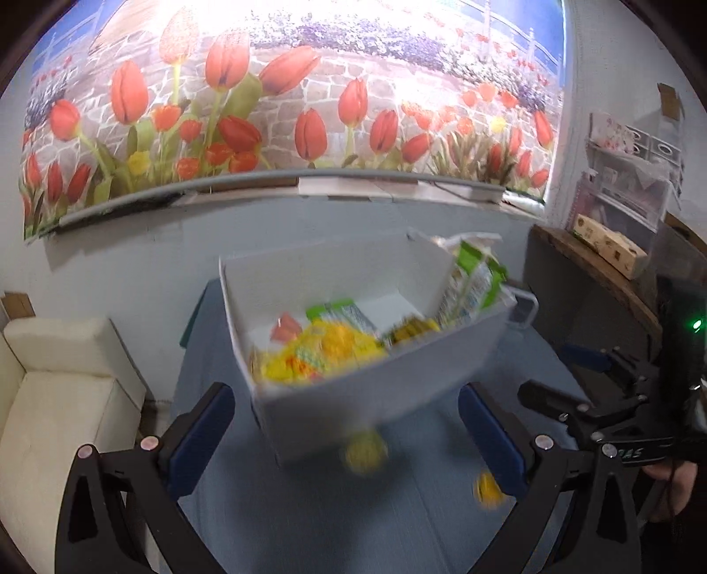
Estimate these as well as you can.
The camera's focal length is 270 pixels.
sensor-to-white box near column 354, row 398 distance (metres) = 0.20
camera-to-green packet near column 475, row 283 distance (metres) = 0.30
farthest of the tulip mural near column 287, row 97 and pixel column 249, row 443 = tulip mural near column 287, row 97
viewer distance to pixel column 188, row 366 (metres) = 0.30
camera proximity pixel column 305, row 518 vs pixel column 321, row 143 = pixel column 305, row 518
